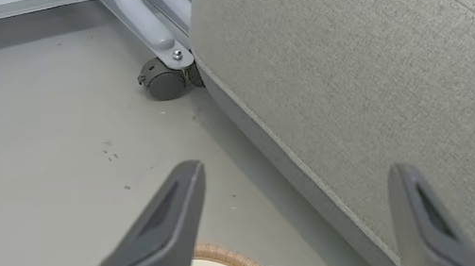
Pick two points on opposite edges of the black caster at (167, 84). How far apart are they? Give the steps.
Physical size ~ 6.5 cm
Endpoints: (141, 72), (184, 92)
Size in the image = sqrt((184 - 141)**2 + (92 - 72)**2) = 47 px
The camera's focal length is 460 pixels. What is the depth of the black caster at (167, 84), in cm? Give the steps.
Distance = focal length * physical size / size in the image = 460 * 6.5 / 47 = 63.6 cm
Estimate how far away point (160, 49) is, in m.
0.638
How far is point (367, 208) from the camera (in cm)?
41.9
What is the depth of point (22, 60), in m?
0.653
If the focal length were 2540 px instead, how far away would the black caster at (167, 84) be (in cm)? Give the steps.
Distance = focal length * physical size / size in the image = 2540 * 6.5 / 47 = 351.3 cm
